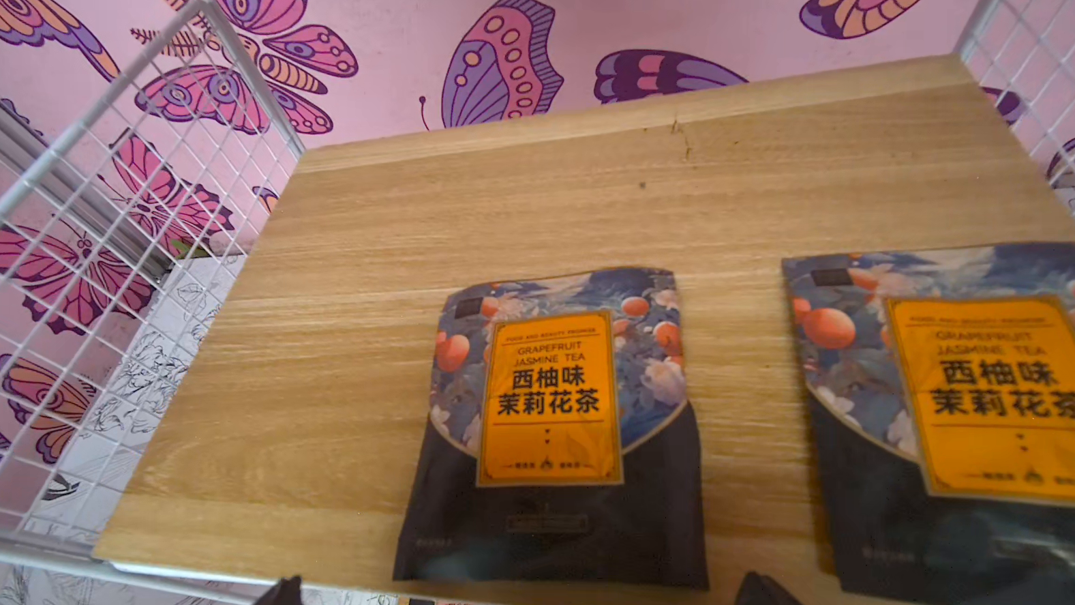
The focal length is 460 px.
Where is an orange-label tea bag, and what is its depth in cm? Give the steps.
Pixel: (552, 399)
Endpoints: (548, 317), (550, 484)
Span in pixels = sqrt((550 - 548)^2 + (484 - 317)^2) = 167 px
True span: about 5.0 cm
Distance = focal length * true span / span in pixels = 460 * 5.0 / 167 = 13.8 cm
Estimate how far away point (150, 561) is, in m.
0.138
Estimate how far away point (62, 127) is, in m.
0.519
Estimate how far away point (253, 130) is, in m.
0.535
